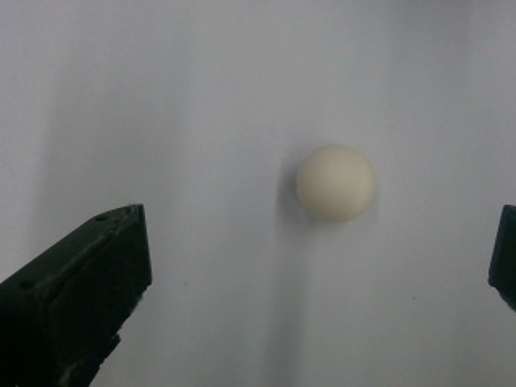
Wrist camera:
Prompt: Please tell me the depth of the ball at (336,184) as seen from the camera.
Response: 0.167 metres, roughly.

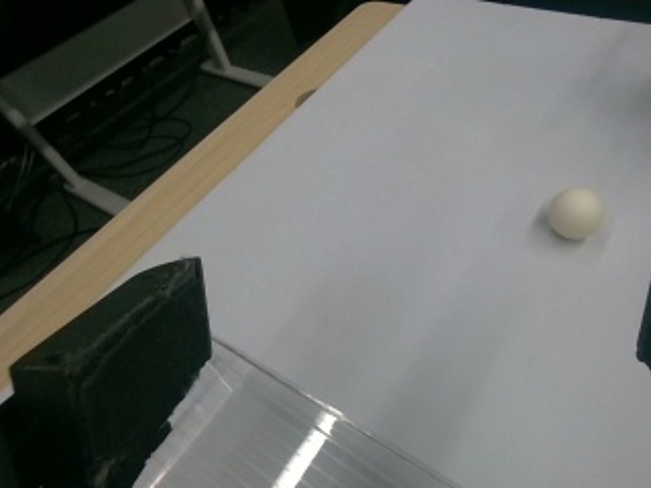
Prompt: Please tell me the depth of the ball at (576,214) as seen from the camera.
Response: 0.327 metres, roughly.

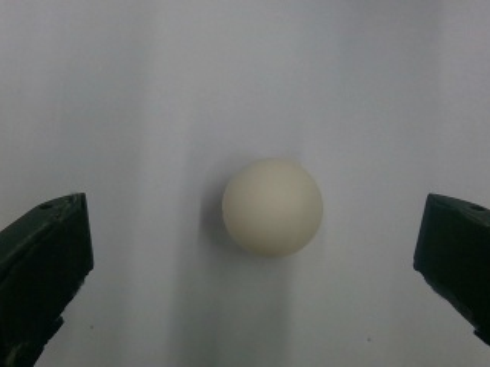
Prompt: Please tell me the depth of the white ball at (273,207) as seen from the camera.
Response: 0.122 metres, roughly.

